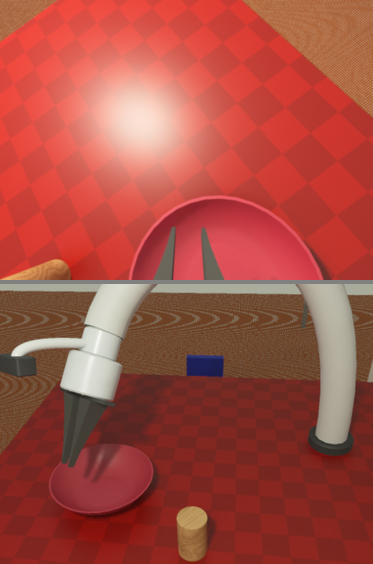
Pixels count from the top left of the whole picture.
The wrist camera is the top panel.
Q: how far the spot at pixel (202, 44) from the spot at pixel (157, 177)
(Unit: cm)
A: roughly 20.0cm
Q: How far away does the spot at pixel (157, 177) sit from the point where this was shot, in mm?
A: roughly 282mm
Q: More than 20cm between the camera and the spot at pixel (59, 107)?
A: yes
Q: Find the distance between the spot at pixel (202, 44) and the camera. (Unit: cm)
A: roughly 31.9cm
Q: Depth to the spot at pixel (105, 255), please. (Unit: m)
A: roughly 0.269m
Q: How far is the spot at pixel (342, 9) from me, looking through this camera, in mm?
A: roughly 1265mm
